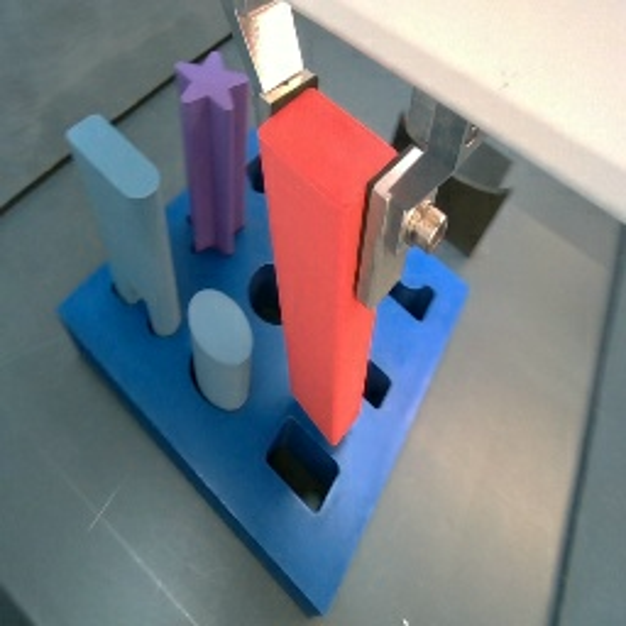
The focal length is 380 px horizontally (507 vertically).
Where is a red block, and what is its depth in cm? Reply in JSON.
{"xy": [319, 160], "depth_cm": 11.9}
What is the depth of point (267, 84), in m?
0.129
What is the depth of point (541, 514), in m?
0.311
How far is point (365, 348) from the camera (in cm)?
18.9
